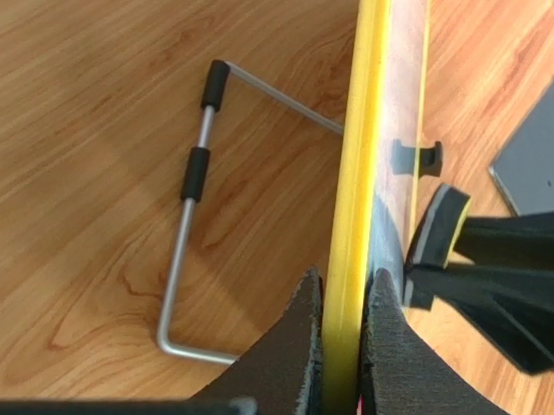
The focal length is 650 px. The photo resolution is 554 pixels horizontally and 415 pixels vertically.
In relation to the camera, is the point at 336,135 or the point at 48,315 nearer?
the point at 48,315

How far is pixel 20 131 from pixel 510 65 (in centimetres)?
44.9

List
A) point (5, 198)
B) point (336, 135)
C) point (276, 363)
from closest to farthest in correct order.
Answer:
1. point (276, 363)
2. point (5, 198)
3. point (336, 135)

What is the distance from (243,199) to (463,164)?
223mm

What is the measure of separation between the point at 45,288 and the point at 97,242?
30 mm

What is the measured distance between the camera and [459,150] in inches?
19.41

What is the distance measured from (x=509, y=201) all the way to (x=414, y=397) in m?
0.479

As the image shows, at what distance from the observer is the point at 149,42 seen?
12.87 inches

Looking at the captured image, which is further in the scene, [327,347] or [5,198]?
[5,198]

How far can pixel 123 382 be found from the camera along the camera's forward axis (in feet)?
0.935

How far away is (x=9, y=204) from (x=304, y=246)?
0.157 m

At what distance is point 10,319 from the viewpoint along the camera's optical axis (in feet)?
0.857

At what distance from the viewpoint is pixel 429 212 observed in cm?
28.9

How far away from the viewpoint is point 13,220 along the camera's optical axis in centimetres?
26.9

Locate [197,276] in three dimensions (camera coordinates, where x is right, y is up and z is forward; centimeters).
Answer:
(-3.7, -3.3, 31.8)

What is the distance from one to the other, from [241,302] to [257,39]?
0.495 feet

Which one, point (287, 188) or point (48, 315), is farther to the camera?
point (287, 188)

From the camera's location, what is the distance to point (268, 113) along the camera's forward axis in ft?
1.208

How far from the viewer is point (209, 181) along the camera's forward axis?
1.093ft

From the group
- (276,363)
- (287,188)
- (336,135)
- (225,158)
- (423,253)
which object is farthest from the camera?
(336,135)

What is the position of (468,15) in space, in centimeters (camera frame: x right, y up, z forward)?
(16.6, 16.6, 54.3)

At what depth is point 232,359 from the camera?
1.045 ft

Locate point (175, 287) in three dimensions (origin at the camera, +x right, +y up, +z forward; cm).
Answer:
(-4.6, -3.7, 30.6)
